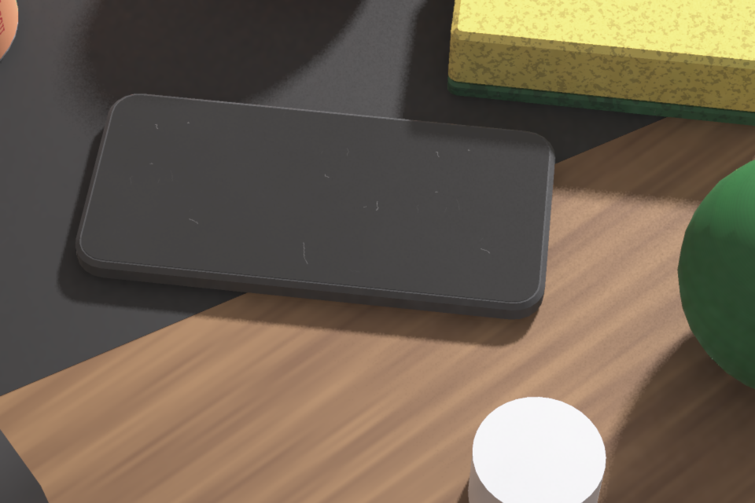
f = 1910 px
depth from camera for point <18, 405>
It's about 559 mm away.
For this photo, is point <742, 189> or point <739, 163> closer to the camera?
I'd say point <742, 189>.
How far is point <739, 163> from the phone at <320, 206>?
Somewhere around 137 mm.
400 mm — is the phone at <320, 206> closer than that to the camera? (Y/N)
N
the depth at point <247, 197>?
I'd estimate 594 mm.
Camera distance of point <463, 61>?
Looks like 614 mm.
Give the depth of point <176, 224> relative to the camera.
Roughly 587 mm from the viewpoint.
What's the 3D distance point <247, 197> to point <463, 61>?
Approximately 84 mm.
